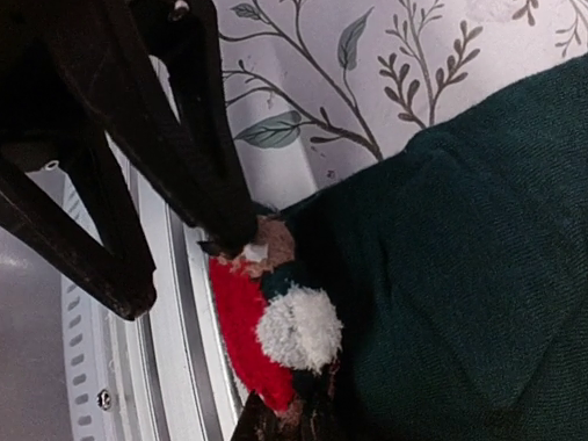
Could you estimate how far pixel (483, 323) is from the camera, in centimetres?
7.1 centimetres
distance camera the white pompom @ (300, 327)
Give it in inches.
3.3 inches
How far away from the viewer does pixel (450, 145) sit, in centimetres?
8.8 centimetres
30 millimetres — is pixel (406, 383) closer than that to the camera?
no
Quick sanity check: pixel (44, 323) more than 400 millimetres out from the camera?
no
